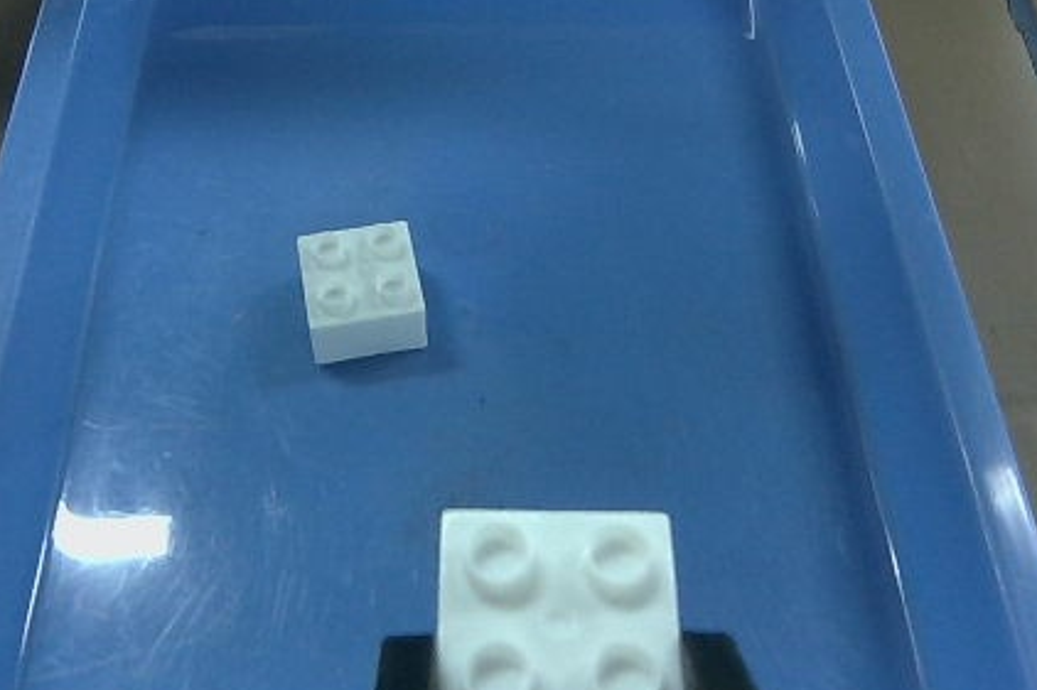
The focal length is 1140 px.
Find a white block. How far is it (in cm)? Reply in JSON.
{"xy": [556, 644], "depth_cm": 14.8}
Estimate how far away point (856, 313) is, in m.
0.329
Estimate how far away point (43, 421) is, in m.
0.305
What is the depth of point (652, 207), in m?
0.359
